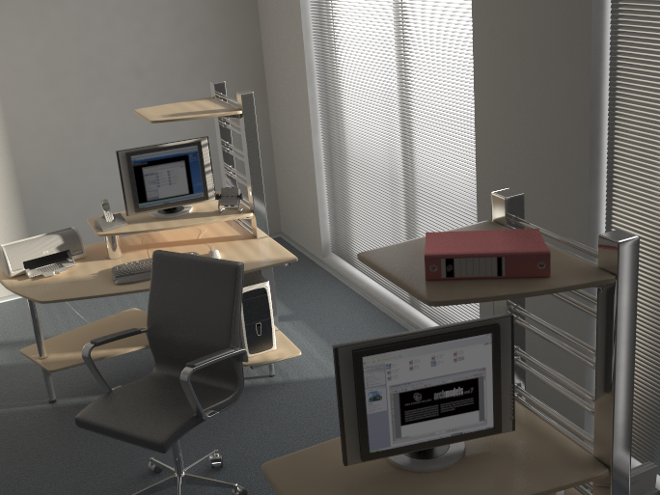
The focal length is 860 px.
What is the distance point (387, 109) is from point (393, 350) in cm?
298

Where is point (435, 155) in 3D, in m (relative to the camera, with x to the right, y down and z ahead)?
(0.58, -0.50, 4.67)

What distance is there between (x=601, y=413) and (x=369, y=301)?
10.9 ft

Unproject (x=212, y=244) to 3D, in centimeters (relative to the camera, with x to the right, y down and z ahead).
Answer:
(-66, -2, 483)

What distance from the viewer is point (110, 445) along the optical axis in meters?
4.34

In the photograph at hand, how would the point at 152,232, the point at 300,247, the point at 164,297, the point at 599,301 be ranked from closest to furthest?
1. the point at 599,301
2. the point at 164,297
3. the point at 152,232
4. the point at 300,247

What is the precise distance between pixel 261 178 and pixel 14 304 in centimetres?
245

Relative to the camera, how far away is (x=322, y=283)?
6.05 m

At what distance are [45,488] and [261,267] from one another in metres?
1.48

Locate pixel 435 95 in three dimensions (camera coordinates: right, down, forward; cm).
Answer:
(56, -81, 452)

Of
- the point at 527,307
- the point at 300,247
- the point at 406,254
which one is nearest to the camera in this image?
the point at 406,254

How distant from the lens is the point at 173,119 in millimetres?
4537

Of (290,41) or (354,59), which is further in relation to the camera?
(290,41)

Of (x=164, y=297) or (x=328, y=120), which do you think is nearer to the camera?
(x=164, y=297)

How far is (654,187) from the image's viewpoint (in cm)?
328

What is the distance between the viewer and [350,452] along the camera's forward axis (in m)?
2.44

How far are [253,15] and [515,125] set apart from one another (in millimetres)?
3138

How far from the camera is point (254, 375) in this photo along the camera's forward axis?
488 cm

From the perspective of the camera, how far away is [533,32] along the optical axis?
3.60 meters

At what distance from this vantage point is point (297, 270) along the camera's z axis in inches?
248

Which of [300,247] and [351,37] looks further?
[300,247]

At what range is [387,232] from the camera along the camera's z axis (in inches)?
214

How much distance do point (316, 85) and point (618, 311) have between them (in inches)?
157
